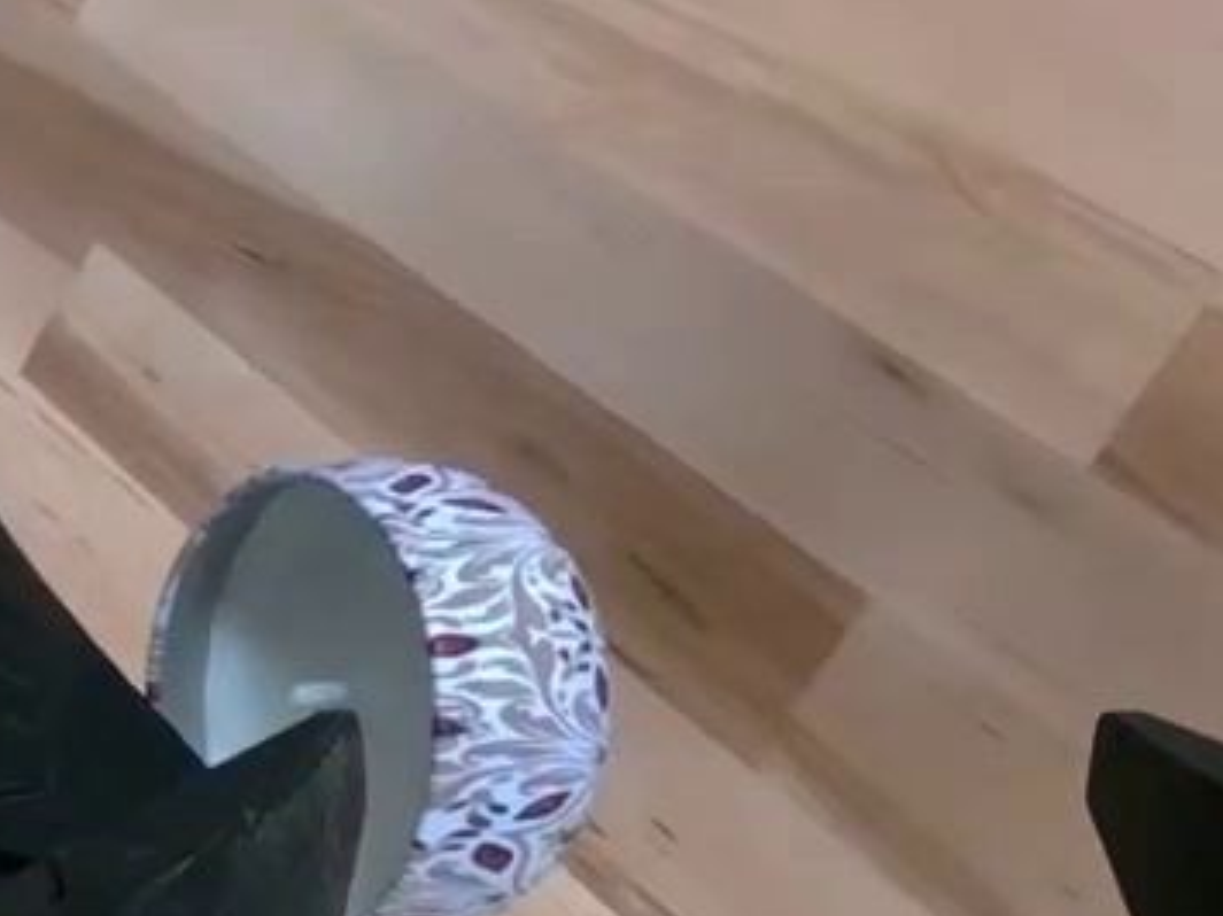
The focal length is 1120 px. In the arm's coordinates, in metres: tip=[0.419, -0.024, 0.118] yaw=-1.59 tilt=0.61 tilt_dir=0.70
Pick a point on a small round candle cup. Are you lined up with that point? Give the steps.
Small round candle cup: at (449, 700)
Where the gripper would land if it went straight down: (965, 707)
Gap right in the image ≈ -0.034 m
Gap up in the image ≈ 0.005 m
Image right, in the arm's axes = (cos(yaw), sin(yaw)) = (cos(-1.59), sin(-1.59)) = (-0.019, -1.000)
Image up, in the arm's axes = (-sin(yaw), cos(yaw)) = (1.000, -0.019)
Move = gap right × image right + gap up × image up = -0.034 × (-0.019, -1.000) + 0.005 × (1.000, -0.019) = (0.006, 0.034) m
Target = tip + move = (0.419, -0.024) + (0.006, 0.034) = (0.425, 0.010) m
Distance to move = √(0.006² + 0.034²) = 0.035 m
Lined up (within 0.02 m)? 0.035 ≥ 0.02, so no
